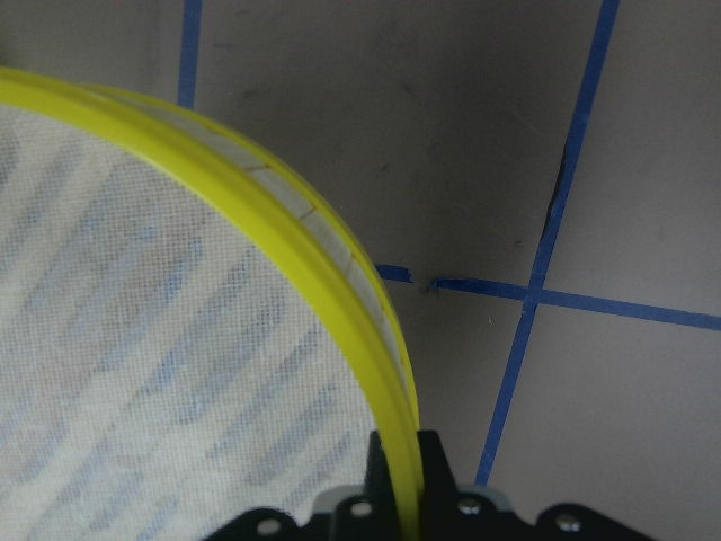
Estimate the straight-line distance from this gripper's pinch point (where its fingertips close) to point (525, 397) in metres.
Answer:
0.232

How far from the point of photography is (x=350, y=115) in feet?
1.026

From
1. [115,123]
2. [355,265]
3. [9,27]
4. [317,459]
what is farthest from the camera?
[9,27]

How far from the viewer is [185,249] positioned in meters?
0.138

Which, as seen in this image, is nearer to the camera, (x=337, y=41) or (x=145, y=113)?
(x=145, y=113)

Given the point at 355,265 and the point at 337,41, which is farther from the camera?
the point at 337,41

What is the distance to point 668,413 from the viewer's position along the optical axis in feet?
1.216

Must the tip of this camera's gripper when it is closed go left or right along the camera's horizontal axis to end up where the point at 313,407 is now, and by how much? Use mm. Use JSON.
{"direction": "left", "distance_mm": 26}

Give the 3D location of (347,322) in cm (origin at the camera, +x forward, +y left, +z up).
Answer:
(10.7, 0.4, -1.1)

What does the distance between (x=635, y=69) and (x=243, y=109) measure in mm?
234

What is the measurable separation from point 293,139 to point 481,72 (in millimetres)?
118

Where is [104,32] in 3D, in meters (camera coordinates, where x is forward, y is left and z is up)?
(0.299, 0.152, 0.135)

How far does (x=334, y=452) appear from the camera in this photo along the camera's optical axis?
15.0 centimetres

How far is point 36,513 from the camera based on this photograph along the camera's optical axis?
0.158 meters

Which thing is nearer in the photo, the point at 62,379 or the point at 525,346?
the point at 62,379

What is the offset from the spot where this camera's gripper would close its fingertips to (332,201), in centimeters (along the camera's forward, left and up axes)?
(16.7, 3.2, 10.1)

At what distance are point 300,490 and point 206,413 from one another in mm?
36

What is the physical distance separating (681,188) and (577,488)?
227 mm

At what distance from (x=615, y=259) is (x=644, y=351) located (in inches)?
2.80

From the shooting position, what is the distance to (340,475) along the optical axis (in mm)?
152

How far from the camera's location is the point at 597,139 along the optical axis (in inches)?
12.50

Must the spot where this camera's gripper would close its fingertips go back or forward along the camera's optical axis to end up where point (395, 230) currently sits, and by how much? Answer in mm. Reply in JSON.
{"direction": "forward", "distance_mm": 173}

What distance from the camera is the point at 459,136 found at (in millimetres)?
317

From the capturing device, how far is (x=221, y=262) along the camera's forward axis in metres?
0.139

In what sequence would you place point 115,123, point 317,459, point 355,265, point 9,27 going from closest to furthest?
point 115,123 → point 355,265 → point 317,459 → point 9,27

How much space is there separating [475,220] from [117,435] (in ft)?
0.793

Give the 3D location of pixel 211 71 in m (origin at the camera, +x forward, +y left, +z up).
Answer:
(0.305, 0.092, 0.115)
